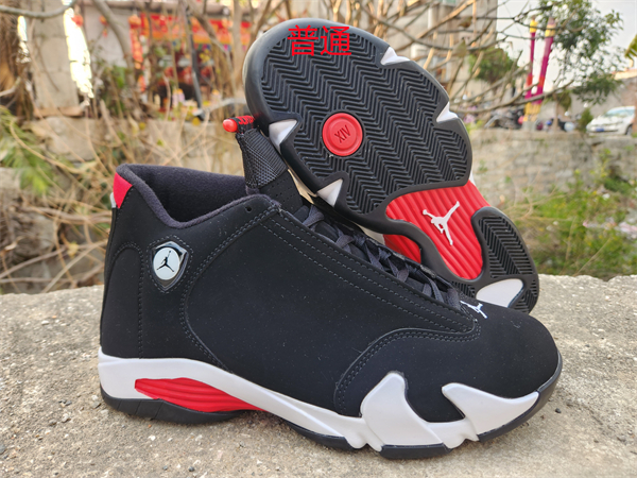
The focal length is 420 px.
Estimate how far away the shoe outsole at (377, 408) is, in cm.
27.4
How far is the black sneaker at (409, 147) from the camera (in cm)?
38.0
